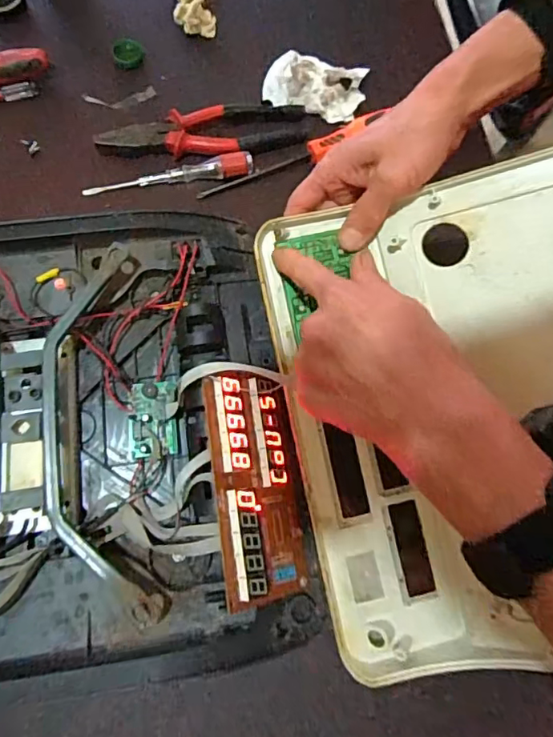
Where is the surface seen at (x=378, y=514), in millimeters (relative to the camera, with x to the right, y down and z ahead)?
(72, 102, 435)

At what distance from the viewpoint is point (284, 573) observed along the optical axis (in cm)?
40.8

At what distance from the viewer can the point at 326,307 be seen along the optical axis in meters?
0.335

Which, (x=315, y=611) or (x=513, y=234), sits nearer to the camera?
(x=513, y=234)

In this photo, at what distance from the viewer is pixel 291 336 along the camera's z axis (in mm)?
416

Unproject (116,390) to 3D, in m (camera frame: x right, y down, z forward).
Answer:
(-0.129, 0.015, 0.428)

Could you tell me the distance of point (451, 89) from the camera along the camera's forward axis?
352 mm

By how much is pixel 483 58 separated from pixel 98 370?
362 millimetres

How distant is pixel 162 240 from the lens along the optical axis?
43.4cm

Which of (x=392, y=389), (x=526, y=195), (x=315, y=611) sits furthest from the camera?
(x=315, y=611)

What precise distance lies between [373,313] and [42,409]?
24.2 centimetres

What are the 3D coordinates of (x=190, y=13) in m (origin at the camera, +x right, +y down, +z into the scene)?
(-0.091, -0.382, 0.510)

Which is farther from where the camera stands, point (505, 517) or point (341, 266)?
point (341, 266)

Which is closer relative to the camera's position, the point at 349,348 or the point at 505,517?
the point at 505,517

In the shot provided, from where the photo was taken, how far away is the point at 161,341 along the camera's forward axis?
44.2cm

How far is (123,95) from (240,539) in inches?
17.74

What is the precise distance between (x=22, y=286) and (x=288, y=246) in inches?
8.64

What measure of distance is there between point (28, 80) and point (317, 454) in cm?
45.3

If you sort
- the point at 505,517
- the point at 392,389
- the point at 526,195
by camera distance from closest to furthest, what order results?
the point at 505,517
the point at 392,389
the point at 526,195

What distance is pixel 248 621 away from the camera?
15.45 inches

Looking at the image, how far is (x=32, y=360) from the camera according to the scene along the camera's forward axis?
38.2 cm

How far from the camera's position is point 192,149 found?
490mm

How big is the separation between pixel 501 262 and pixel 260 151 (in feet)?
0.850
